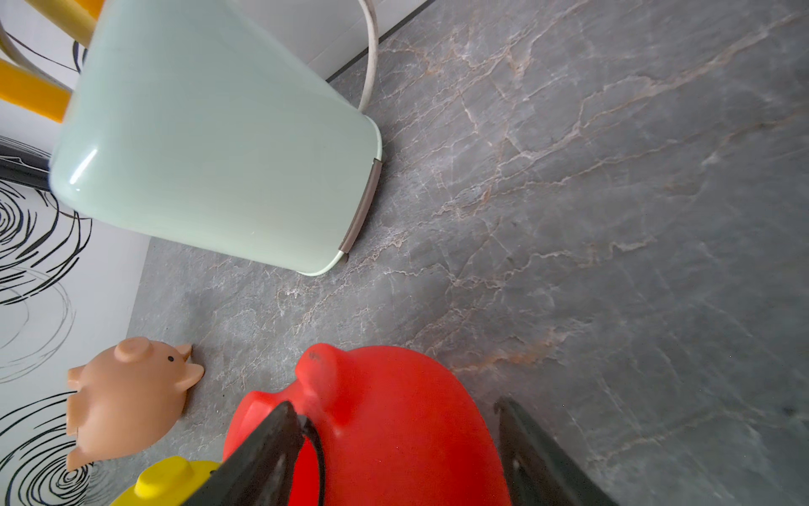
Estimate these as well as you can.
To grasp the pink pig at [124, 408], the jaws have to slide left.
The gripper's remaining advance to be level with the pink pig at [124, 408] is 13.0cm.
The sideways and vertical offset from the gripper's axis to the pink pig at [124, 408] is 28.3cm left and 17.9cm down.
